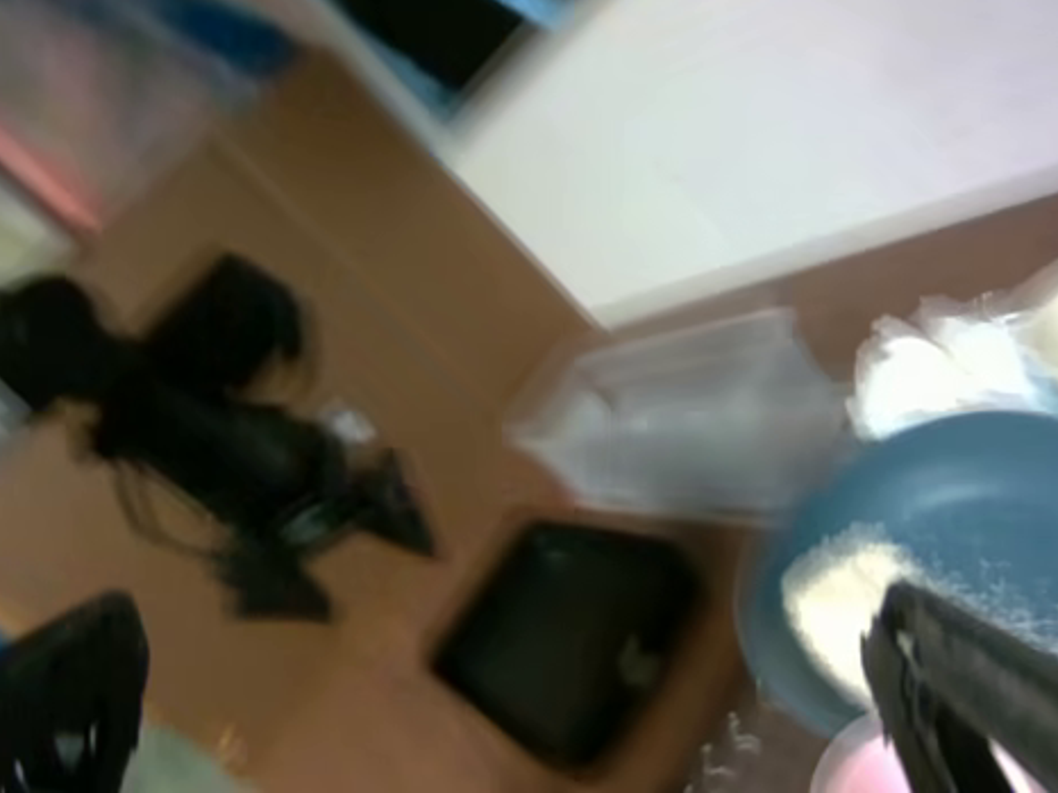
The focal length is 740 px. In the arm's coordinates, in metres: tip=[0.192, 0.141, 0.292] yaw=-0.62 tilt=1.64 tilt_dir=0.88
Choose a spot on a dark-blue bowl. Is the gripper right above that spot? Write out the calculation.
Dark-blue bowl: pixel (1029, 512)
Spot straight below the gripper: below the image
Offset right in the image ≈ 0.107 m
Offset up in the image ≈ 0.263 m
Image right, in the arm's axes = (cos(yaw), sin(yaw)) = (cos(-0.62), sin(-0.62)) = (0.814, -0.581)
Image up, in the arm's axes = (-sin(yaw), cos(yaw)) = (0.581, 0.814)
Move = offset right · image right + offset up · image up = 0.107 · (0.814, -0.581) + 0.263 · (0.581, 0.814) = (0.240, 0.152) m
Target = tip + move = (0.192, 0.141) + (0.240, 0.152) = (0.432, 0.293) m
Distance to move = √(0.240² + 0.152²) = 0.284 m
Lined up (within 0.02 m)? 0.284 ≥ 0.02, so no
